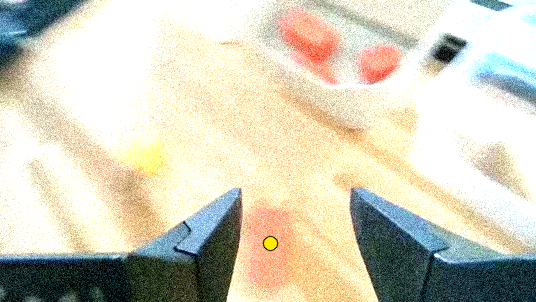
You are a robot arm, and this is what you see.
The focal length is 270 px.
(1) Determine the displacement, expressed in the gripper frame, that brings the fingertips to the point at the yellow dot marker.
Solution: Left: 0.5 inches / down: 3.9 inches / forward: 3.7 inches.
